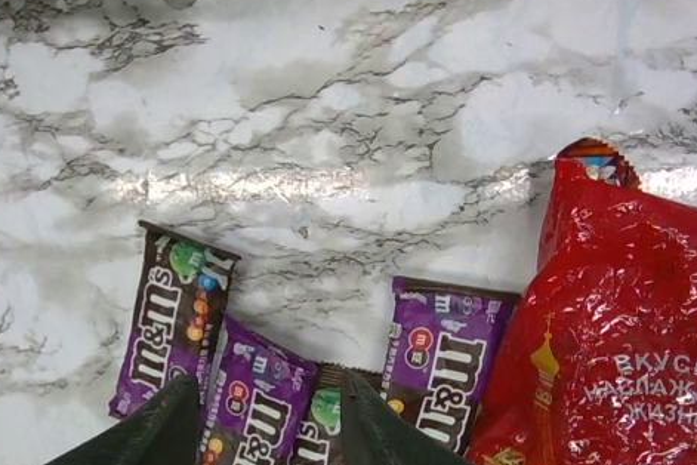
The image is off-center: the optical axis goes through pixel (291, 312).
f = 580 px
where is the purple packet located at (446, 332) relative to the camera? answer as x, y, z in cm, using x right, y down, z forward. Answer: [7.7, 1.0, 29.0]
